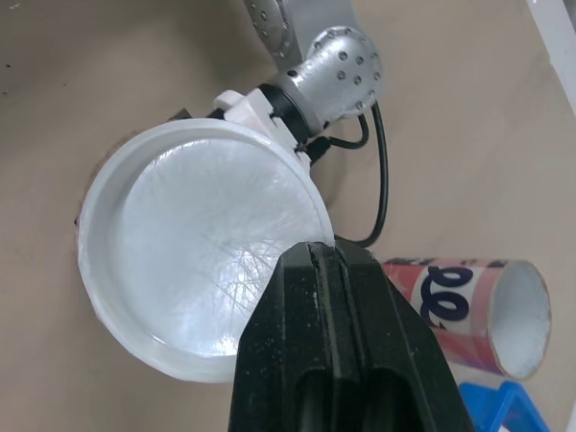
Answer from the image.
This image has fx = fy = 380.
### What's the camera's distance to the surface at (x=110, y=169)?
From the lens, the surface at (x=110, y=169) is about 9.8 cm away.

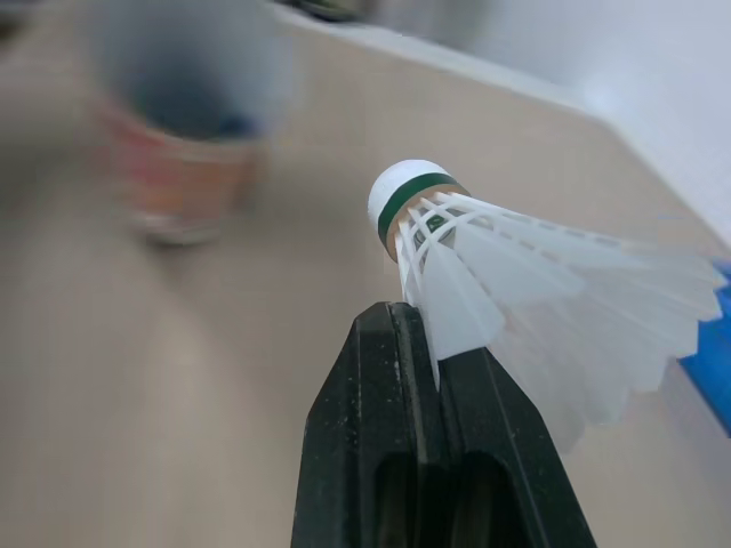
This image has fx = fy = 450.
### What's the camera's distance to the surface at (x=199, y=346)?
From the lens, the surface at (x=199, y=346) is about 22.3 cm away.

